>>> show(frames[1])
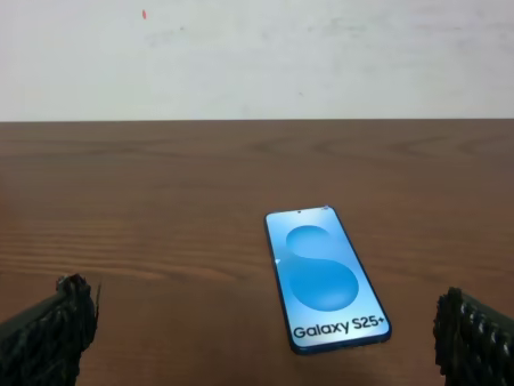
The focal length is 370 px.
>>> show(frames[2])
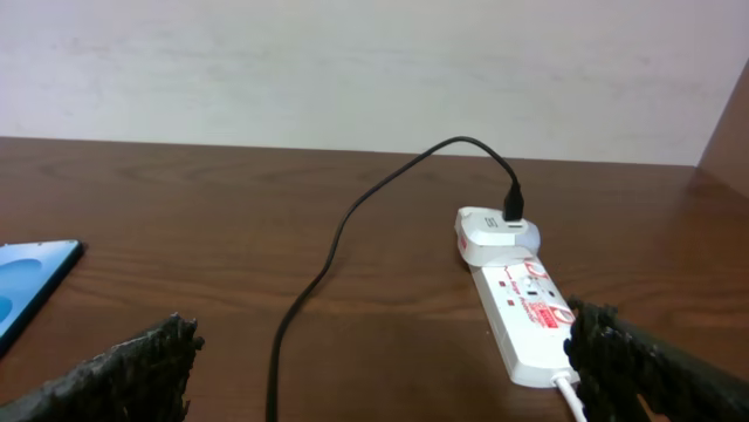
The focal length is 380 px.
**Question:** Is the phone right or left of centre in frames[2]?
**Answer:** left

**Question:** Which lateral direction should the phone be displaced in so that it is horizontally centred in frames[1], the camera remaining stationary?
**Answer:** left

